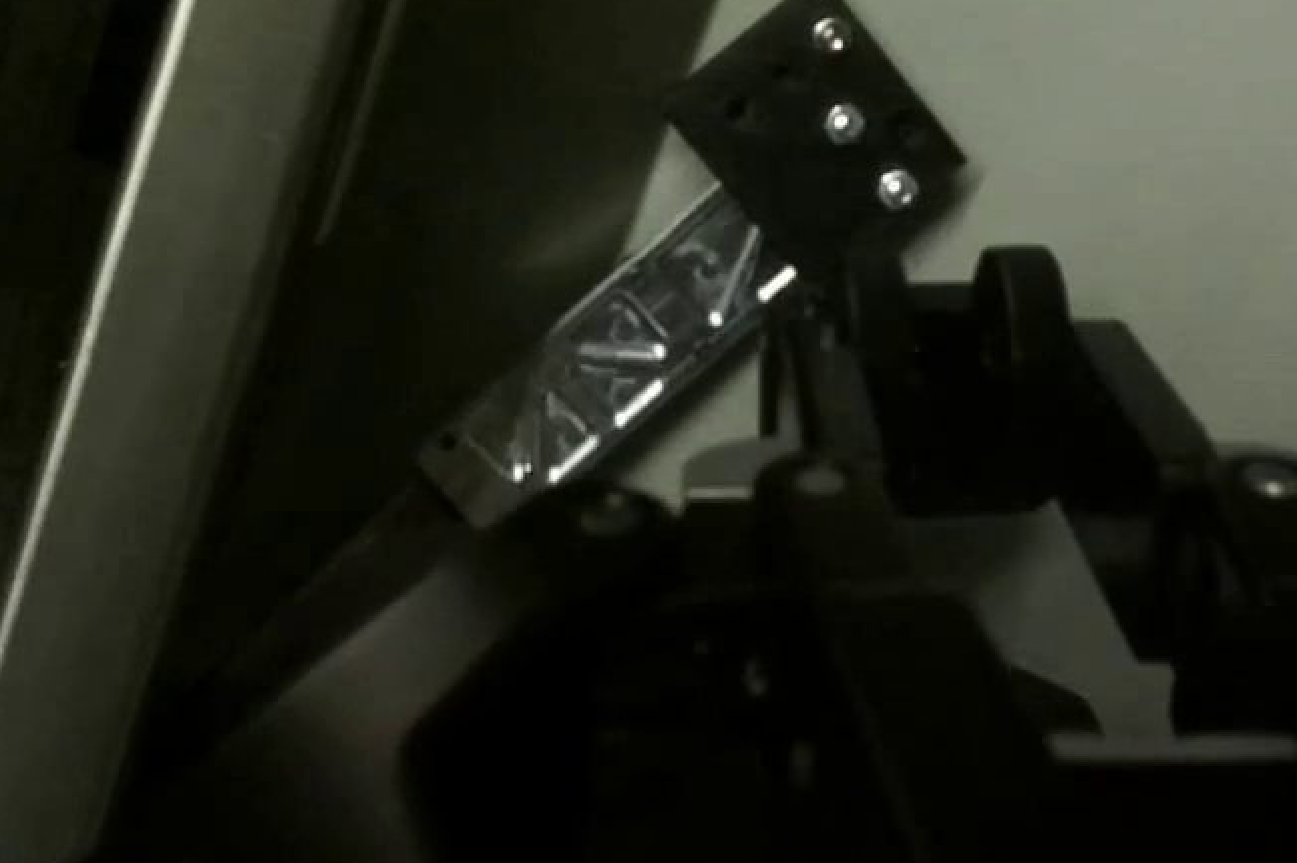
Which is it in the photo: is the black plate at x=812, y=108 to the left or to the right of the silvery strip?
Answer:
Right.
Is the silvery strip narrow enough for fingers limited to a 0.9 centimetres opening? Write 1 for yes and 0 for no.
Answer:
0
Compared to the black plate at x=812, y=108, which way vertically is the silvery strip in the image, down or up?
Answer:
Down.
